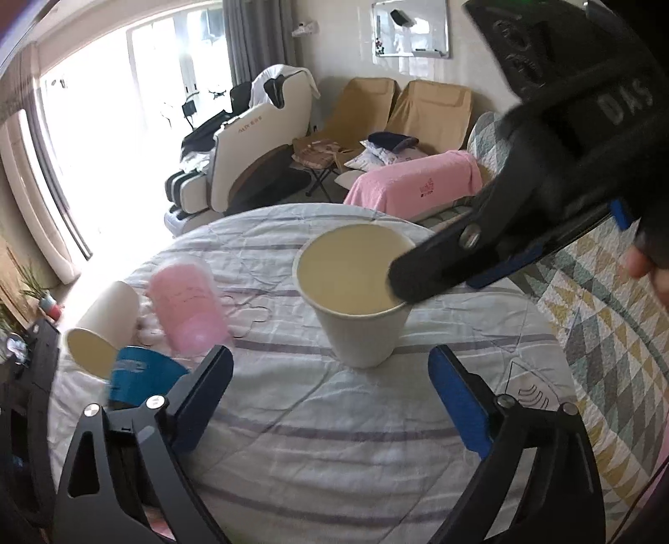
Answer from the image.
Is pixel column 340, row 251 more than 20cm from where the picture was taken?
Nope
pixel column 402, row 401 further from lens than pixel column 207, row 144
Nope
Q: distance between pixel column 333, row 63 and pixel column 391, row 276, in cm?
233.8cm
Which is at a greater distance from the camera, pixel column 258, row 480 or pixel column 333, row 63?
Pixel column 333, row 63
